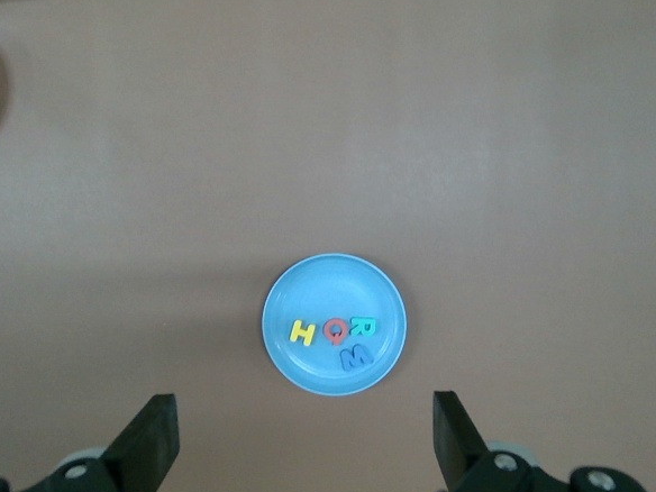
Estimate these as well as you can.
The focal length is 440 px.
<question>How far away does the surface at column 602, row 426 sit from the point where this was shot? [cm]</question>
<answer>Close to 60.5 centimeters.</answer>
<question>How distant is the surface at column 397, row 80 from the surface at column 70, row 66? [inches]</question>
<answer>My estimate is 18.3 inches.</answer>
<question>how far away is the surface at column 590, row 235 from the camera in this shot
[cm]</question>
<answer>That's 58.7 centimeters.</answer>
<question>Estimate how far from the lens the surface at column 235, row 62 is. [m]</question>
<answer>Roughly 0.601 meters from the viewpoint.</answer>
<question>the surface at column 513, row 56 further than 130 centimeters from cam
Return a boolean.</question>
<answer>False</answer>
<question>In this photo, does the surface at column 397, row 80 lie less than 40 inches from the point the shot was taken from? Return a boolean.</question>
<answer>True</answer>
